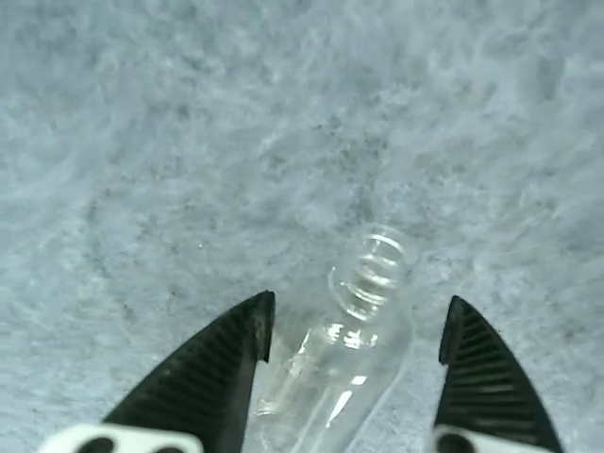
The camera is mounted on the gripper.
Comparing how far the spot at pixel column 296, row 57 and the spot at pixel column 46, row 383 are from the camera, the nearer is the spot at pixel column 296, row 57.
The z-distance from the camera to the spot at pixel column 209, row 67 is 107 millimetres.
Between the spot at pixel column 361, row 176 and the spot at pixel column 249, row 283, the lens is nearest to the spot at pixel column 361, row 176.
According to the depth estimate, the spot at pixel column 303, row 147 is 117 millimetres from the camera.
